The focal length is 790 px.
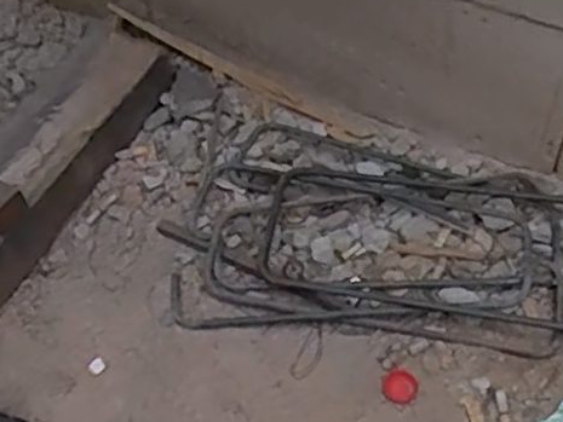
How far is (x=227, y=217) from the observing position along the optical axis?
0.840 m

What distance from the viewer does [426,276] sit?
798 millimetres

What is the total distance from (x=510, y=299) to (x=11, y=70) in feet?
2.203

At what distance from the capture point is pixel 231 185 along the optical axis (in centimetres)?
87.3

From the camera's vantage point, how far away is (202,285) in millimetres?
808

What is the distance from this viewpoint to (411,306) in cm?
77.2

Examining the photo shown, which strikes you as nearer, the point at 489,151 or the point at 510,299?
the point at 510,299

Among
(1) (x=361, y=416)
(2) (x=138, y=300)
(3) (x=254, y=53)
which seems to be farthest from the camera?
(3) (x=254, y=53)

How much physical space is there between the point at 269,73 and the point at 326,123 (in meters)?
0.100

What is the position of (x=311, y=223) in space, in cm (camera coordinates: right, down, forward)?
(3.2, 1.3, 84.3)

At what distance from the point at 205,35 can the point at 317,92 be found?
0.521 ft

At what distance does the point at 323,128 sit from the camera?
0.927 meters

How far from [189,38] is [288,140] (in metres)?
0.196

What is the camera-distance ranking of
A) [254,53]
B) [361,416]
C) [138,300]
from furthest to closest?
[254,53] → [138,300] → [361,416]

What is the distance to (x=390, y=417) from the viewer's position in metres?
0.712

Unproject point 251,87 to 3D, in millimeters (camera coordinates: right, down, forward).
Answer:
(-38, -155, 985)

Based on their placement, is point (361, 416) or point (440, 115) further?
point (440, 115)

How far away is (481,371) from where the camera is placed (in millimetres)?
727

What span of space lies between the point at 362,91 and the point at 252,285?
0.267m

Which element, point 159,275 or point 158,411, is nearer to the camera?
point 158,411

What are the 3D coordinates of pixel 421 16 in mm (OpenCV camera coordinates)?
(142, -197, 784)

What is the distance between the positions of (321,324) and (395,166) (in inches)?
8.88

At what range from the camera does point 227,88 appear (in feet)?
3.203
